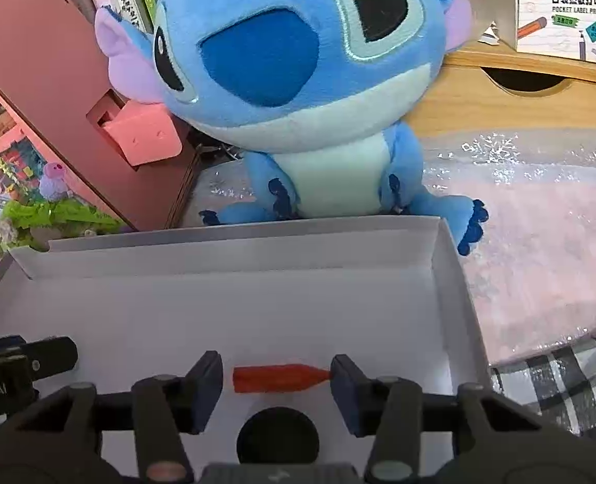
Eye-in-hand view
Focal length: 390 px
[INFO] camera proximity the surface at (283, 145) vs the surface at (279, 91): The surface at (279, 91).
[INFO] the surface at (26, 196) distance from lens: 8.7 inches.
[INFO] distant one of the surface at (485, 181), the surface at (286, 11): The surface at (485, 181).
